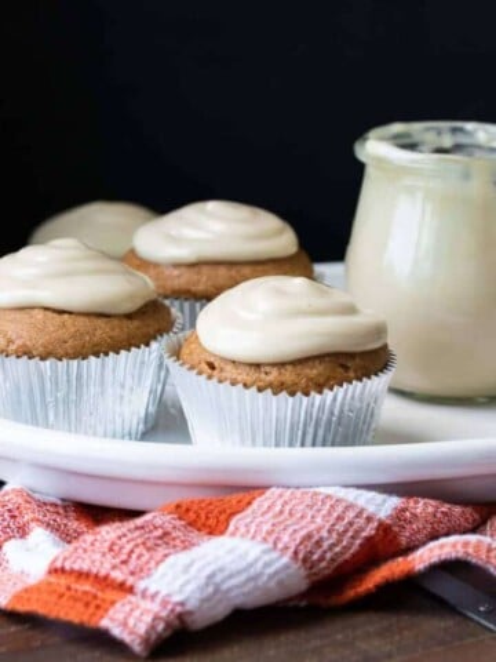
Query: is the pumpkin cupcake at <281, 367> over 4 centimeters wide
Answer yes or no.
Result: yes
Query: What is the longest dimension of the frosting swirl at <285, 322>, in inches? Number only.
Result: 2.3
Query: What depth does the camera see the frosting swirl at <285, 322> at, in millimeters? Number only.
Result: 687
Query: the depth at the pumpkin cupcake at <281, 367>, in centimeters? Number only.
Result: 68.9
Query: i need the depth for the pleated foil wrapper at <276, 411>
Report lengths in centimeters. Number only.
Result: 69.4
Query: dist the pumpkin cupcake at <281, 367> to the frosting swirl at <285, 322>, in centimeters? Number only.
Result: 1.5
